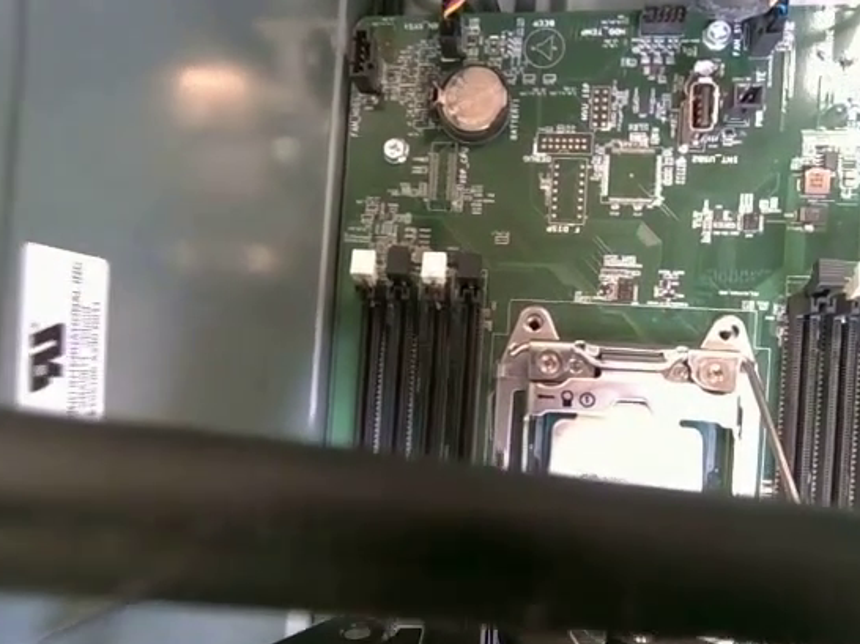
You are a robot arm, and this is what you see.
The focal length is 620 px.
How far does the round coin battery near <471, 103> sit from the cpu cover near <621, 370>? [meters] 0.091m.
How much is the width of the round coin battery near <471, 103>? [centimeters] 2.3cm.
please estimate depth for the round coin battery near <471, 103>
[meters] 0.186m.
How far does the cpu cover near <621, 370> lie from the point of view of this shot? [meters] 0.178m.
